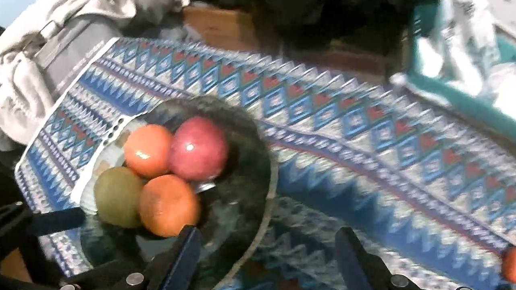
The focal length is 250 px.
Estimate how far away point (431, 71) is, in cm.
36.0
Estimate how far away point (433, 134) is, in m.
0.24
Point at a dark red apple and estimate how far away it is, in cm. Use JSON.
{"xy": [199, 146], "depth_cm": 23.3}
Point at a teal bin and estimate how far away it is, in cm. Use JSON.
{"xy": [468, 106], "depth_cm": 30.3}
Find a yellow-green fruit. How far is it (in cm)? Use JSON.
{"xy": [119, 186], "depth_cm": 23.4}
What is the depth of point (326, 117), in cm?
27.7
